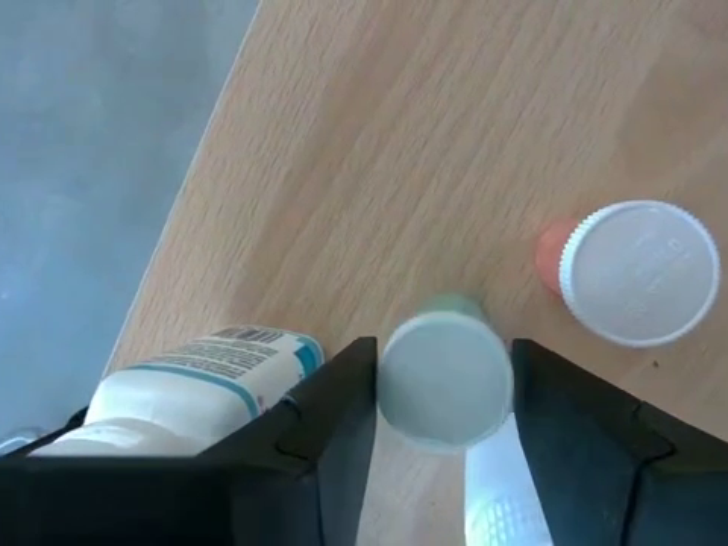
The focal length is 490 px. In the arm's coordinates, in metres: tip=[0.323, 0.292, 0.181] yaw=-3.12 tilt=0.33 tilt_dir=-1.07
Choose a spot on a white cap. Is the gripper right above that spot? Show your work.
White cap: pixel (445, 378)
Going straight down, the gripper lands at: (453, 363)
Error right in the image ≈ 0.000 m
Error up in the image ≈ 0.001 m
Image right, in the arm's axes = (cos(yaw), sin(yaw)) = (cos(-3.12), sin(-3.12)) = (-1.000, -0.022)
Image up, in the arm's axes = (-sin(yaw), cos(yaw)) = (0.022, -1.000)
Move = error right × image right + error up × image up = 0.000 × (-1.000, -0.022) + 0.001 × (0.022, -1.000) = (0.000, -0.001) m
Goal = tip + move = (0.323, 0.292) + (0.000, -0.001) = (0.323, 0.291) m
Length of the move = √(0.000² + (-0.001)²) = 0.001 m
Lined up (within 0.02 m)? 0.001 < 0.02, so yes
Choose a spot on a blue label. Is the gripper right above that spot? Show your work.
Blue label: pixel (208, 378)
Going straight down, the gripper lands at: (453, 363)
Error right in the image ≈ -0.052 m
Error up in the image ≈ -0.003 m
Image right, in the arm's axes = (cos(yaw), sin(yaw)) = (cos(-3.12), sin(-3.12)) = (-1.000, -0.022)
Image up, in the arm's axes = (-sin(yaw), cos(yaw)) = (0.022, -1.000)
Move = error right × image right + error up × image up = -0.052 × (-1.000, -0.022) + (-0.003) × (0.022, -1.000) = (0.052, 0.004) m
Goal = tip + move = (0.323, 0.292) + (0.052, 0.004) = (0.375, 0.296) m
Length of the move = √(0.052² + 0.004²) = 0.052 m
Lined up (within 0.02 m)? 0.052 ≥ 0.02, so no
